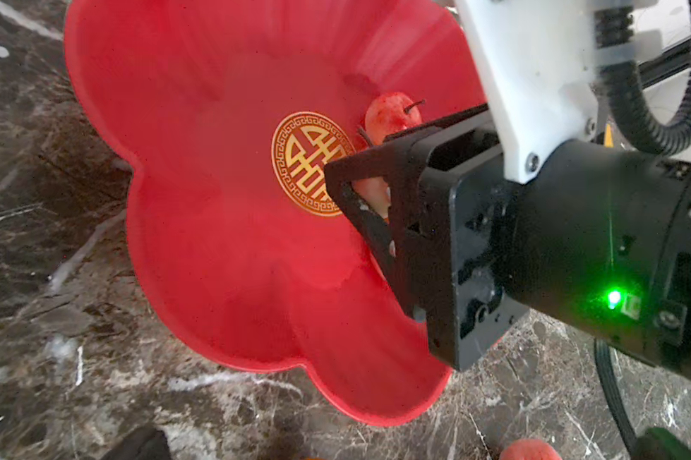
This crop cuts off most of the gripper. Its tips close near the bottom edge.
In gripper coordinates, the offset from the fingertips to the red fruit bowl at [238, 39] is 3.3 inches to the left, 1.5 inches up and 7.6 inches forward.
